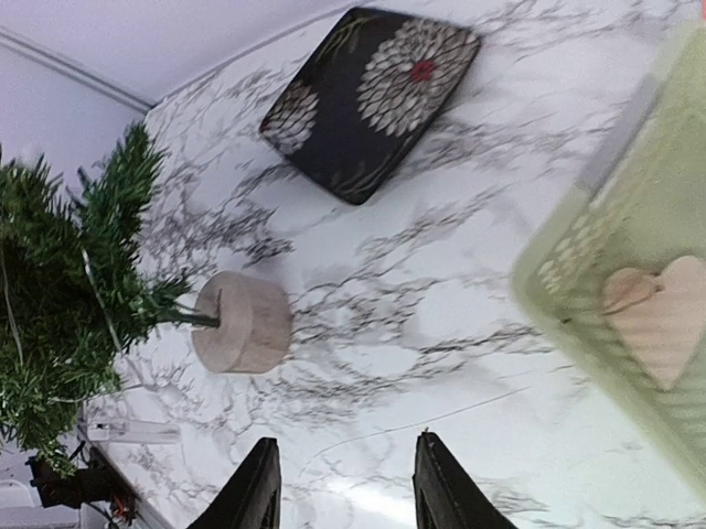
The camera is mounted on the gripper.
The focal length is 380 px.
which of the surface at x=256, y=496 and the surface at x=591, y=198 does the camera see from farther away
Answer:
surface at x=591, y=198
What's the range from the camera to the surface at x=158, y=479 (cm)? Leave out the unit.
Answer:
42.7
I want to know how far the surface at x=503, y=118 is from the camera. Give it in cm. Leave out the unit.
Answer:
26.9
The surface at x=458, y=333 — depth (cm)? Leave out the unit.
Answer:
25.6
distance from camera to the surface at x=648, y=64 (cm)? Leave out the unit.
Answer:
20.2
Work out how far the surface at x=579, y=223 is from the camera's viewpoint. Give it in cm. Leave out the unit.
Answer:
16.0
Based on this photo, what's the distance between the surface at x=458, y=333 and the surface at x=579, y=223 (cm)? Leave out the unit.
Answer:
12.3
